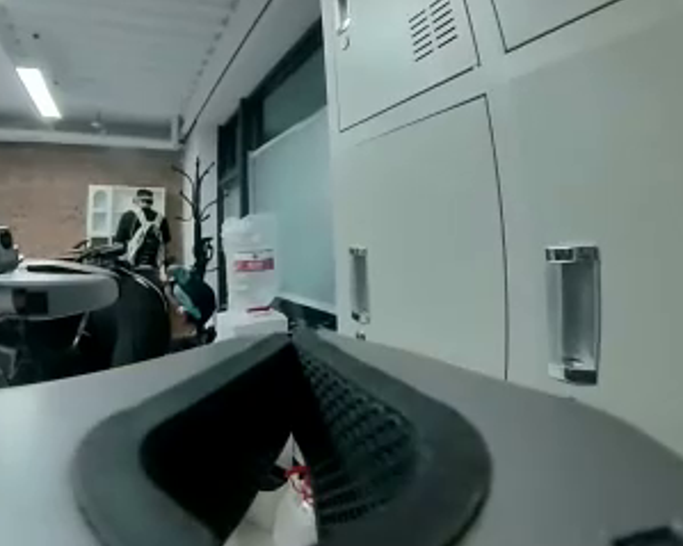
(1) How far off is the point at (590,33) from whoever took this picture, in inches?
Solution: Roughly 7.8in from the viewpoint.
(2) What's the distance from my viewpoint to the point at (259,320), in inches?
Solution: I'd say 64.9in.
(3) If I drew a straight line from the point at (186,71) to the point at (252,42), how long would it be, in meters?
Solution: Roughly 1.268m.
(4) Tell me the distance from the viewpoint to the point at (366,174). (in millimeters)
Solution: I'd say 458mm.
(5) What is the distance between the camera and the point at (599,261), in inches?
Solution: It's 9.4in away.
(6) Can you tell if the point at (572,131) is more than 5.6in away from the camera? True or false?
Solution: true
